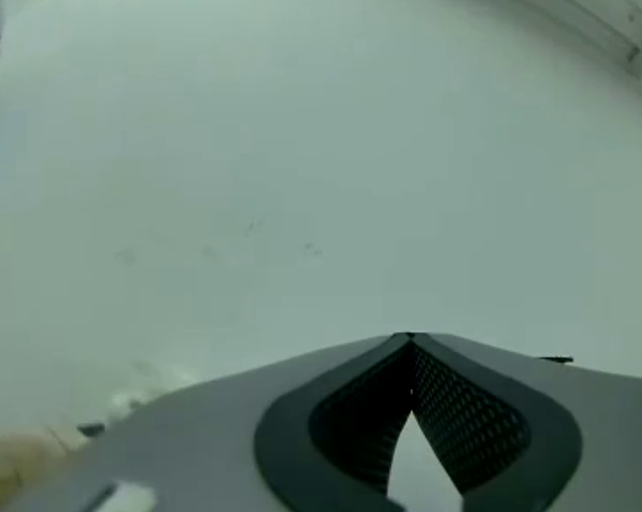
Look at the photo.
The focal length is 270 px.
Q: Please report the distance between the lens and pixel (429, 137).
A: 0.382 metres
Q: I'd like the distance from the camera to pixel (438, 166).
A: 0.362 metres
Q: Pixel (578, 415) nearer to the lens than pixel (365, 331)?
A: Yes
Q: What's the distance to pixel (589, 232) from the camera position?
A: 0.319 metres
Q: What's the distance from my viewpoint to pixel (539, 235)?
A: 0.319 metres
